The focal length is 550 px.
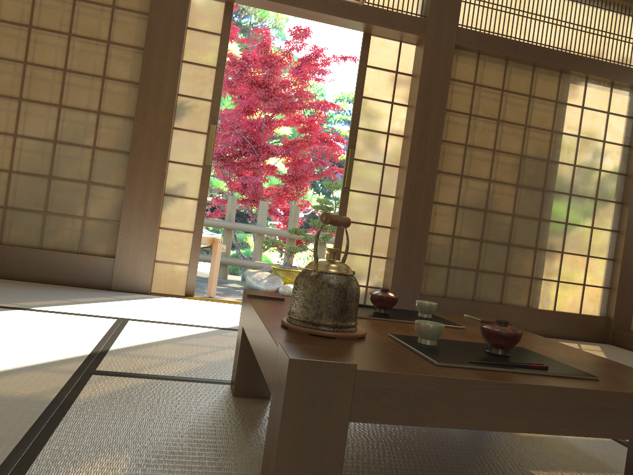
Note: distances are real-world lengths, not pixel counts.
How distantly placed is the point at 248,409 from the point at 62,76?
10.1 ft

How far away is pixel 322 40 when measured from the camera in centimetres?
1059

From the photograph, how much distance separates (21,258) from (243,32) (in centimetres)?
763

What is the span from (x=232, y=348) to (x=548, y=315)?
10.3 ft

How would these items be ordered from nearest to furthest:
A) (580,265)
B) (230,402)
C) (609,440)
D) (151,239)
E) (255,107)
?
(230,402)
(609,440)
(151,239)
(580,265)
(255,107)

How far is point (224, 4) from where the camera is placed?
4.13 meters

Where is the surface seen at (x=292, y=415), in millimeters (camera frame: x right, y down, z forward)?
(-44, 325, 998)

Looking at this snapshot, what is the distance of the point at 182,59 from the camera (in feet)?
12.9

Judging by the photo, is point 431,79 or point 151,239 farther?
point 431,79

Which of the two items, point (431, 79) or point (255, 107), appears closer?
point (431, 79)

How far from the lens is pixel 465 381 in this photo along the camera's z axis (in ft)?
3.50

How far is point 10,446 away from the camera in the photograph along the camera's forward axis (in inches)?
49.6

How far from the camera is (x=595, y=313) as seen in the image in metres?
4.77

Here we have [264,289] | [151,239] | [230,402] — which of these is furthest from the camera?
[264,289]

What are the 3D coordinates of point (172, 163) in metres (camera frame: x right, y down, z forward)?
(-1.08, -0.55, 4.09)

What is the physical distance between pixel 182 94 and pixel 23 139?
1.14 m

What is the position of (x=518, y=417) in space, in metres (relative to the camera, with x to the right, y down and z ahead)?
(0.40, 0.36, 1.10)

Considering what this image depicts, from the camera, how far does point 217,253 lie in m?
4.93

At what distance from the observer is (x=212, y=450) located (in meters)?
1.39

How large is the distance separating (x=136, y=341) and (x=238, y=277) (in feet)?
19.1

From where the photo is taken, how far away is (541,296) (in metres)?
4.66

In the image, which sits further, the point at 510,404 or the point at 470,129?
the point at 470,129

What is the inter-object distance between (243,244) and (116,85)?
261 inches
